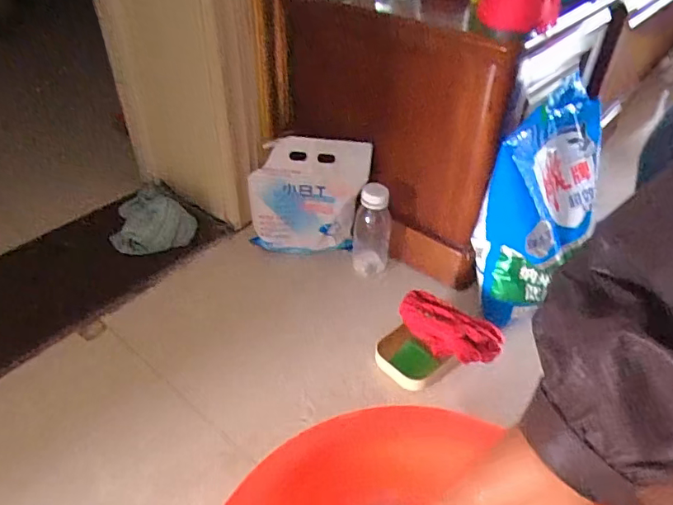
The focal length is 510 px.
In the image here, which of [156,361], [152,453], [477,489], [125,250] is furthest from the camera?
[125,250]

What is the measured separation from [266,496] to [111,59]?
92.6 cm

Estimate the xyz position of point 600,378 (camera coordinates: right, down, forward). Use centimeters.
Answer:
(16.1, 7.7, 30.9)

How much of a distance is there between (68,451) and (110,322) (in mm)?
208

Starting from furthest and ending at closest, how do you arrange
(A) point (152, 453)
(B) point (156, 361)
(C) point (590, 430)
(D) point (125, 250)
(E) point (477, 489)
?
(D) point (125, 250), (B) point (156, 361), (A) point (152, 453), (E) point (477, 489), (C) point (590, 430)

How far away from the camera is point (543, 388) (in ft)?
1.208

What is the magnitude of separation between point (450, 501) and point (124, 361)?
19.82 inches

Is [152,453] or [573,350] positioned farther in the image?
[152,453]

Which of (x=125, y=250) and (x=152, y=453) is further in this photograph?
(x=125, y=250)

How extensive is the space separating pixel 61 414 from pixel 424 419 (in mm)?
444

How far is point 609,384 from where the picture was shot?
0.305m

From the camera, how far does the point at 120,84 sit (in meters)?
1.076

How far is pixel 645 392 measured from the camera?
0.299 metres

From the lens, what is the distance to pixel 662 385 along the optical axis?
0.294 metres

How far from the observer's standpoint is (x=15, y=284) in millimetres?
839

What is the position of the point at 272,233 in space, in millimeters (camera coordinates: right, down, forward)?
(-108, -33, 854)

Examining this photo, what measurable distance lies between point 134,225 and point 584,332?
2.394 ft

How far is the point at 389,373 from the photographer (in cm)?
66.5

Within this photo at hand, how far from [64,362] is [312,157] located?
1.523 ft

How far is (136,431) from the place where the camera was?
60.7cm

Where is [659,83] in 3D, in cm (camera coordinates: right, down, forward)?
(96.6, -50.4, 151.1)

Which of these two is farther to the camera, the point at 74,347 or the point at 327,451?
the point at 74,347

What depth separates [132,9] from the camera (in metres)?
0.905
